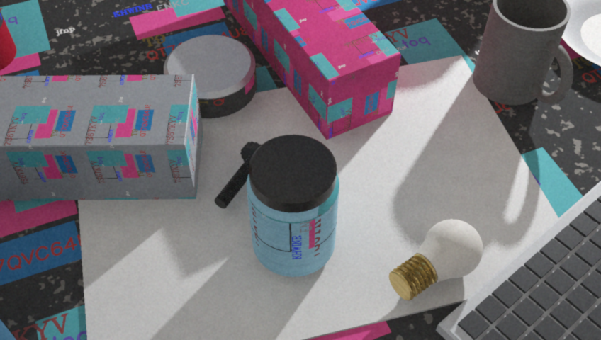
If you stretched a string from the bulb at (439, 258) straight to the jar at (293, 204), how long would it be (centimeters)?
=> 12.3
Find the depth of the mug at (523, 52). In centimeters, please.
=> 58.7
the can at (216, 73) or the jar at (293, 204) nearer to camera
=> jar
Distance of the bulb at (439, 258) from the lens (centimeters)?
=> 49.3
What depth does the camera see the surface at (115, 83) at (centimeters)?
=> 55.5
